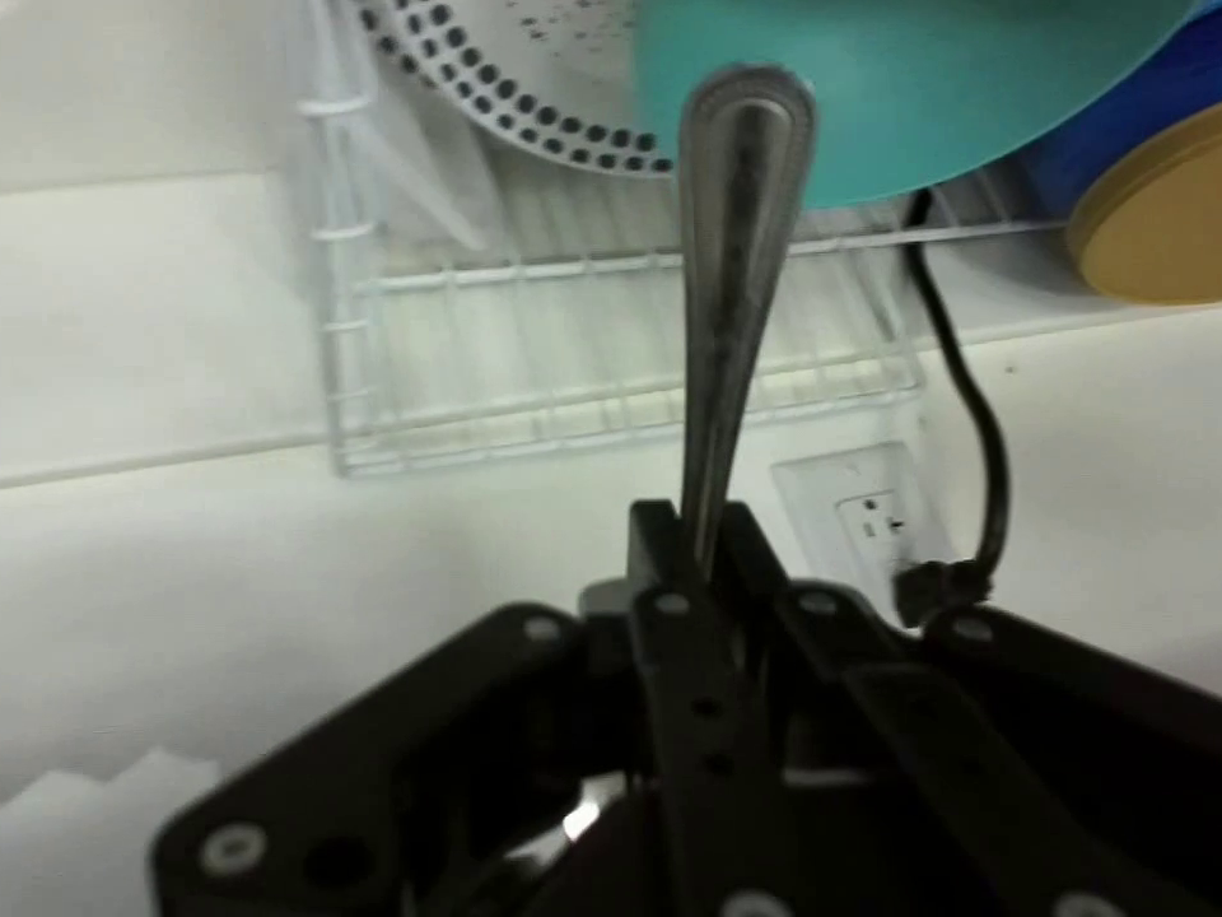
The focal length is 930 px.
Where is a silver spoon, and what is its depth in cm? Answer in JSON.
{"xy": [750, 110], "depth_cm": 12.3}
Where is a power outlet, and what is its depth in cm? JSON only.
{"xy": [863, 517], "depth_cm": 45.3}
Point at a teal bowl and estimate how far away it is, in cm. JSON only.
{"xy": [943, 78], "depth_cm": 33.0}
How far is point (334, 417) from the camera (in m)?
0.427
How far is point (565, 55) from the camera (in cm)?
34.3
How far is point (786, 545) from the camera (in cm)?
44.1
